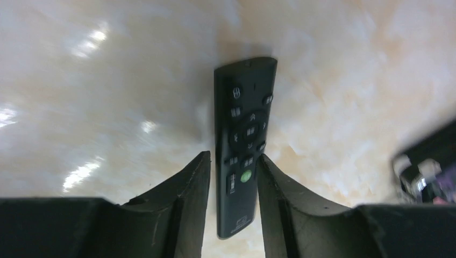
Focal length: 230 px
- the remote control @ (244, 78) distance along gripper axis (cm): 2
